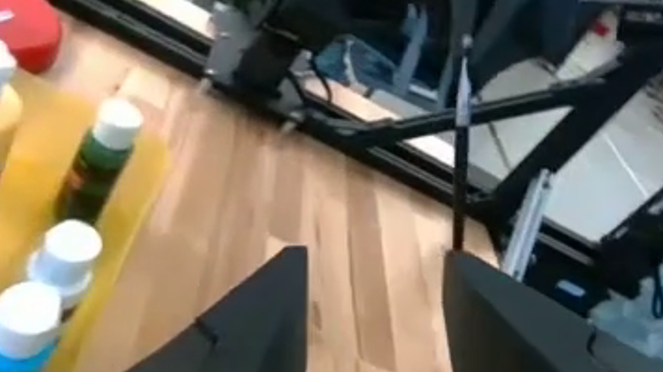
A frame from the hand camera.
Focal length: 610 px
[request] How far into the scene is the surface at <315, 274>, counting from the camera?
[reply] 55.6 centimeters
[request] What's the z-distance of the surface at <447, 209> from the camera?
[reply] 80.4 centimeters
[request] I want to know how far the surface at <254, 361> is from the camera.
[reply] 6.5 centimeters
[request] What's the 3D distance the surface at <427, 257> to the surface at <447, 209>?
[reply] 13.4 centimeters
[request] What is the depth value of the surface at <527, 25>?
[reply] 29.3 centimeters
[request] Quick sanity check: the surface at <427, 257> more than 50 centimeters out from the camera?
[reply] yes
